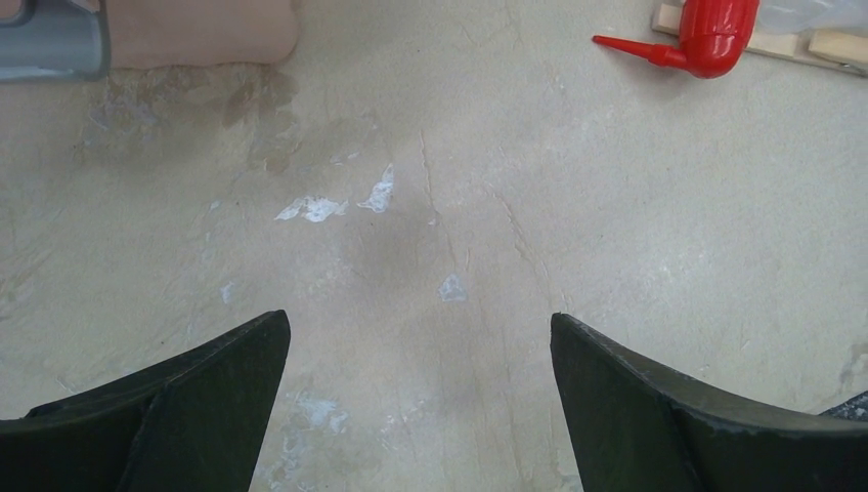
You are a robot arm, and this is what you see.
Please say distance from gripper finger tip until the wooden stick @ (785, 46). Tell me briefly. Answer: Right now, the wooden stick @ (785, 46) is 27.3 cm from the gripper tips.
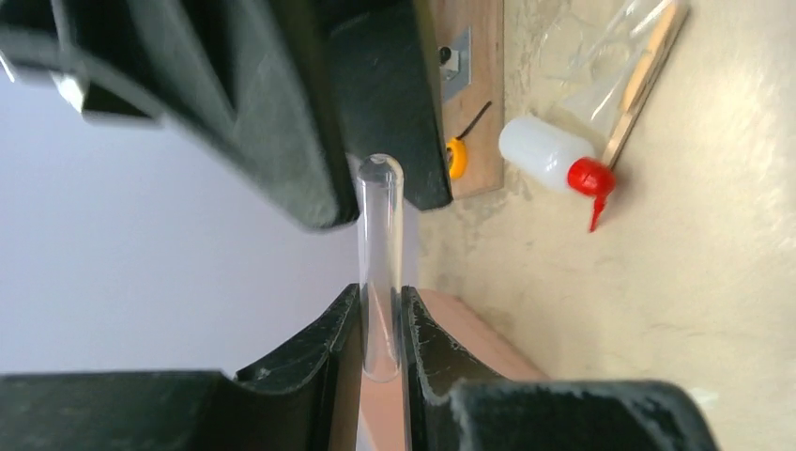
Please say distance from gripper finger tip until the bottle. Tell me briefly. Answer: Right now, the bottle is 31.3 cm from the gripper tips.
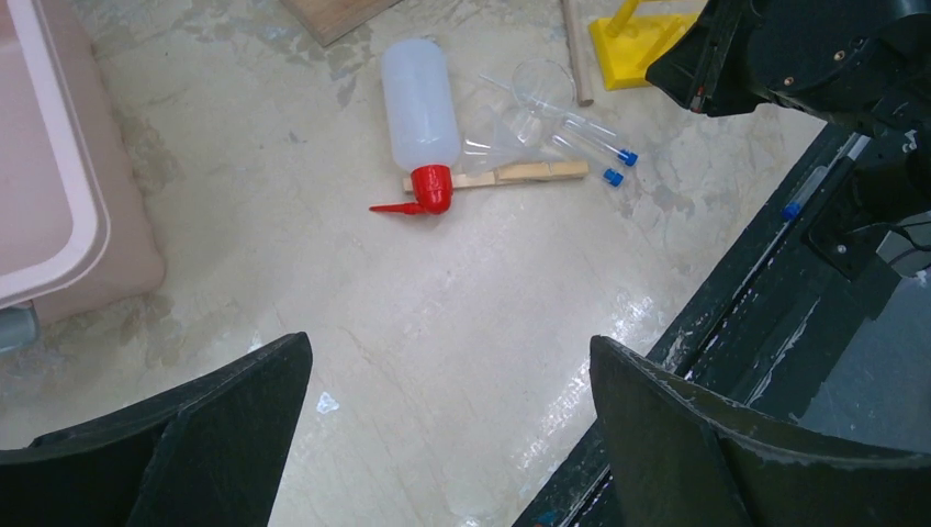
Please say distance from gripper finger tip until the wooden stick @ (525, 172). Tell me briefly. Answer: Right now, the wooden stick @ (525, 172) is 31.7 cm from the gripper tips.
